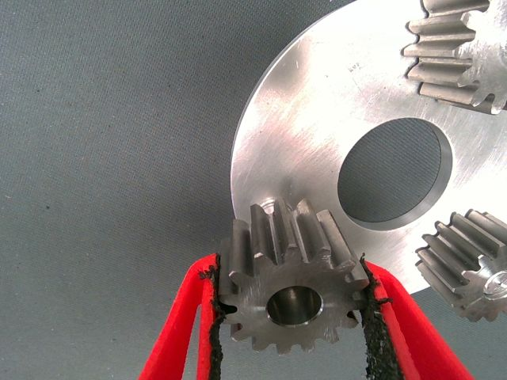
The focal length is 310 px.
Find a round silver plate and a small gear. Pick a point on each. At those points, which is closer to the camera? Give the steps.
Round silver plate: at (337, 83), depth ≈ 10.5 cm
Small gear: at (293, 279), depth ≈ 8.0 cm
Compare the depths: 8.0 < 10.5
Closer: small gear
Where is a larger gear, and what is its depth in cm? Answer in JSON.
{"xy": [460, 49], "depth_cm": 8.3}
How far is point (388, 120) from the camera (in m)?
0.116
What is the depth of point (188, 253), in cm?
14.4
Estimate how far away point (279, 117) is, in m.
0.108
